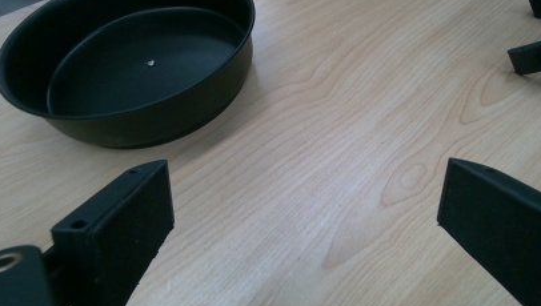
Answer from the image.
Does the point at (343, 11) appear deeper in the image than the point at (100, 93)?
Yes

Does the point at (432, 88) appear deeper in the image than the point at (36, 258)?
Yes

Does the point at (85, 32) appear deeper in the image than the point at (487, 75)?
Yes

